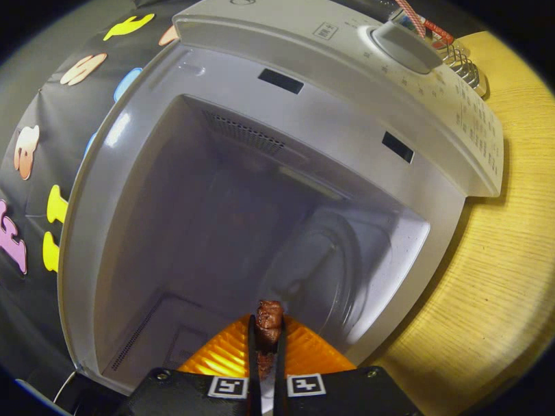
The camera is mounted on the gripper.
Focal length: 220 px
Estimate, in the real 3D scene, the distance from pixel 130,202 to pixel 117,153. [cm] 3.5 centimeters
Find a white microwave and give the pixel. 302,74
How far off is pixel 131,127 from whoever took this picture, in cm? 8.9 centimeters
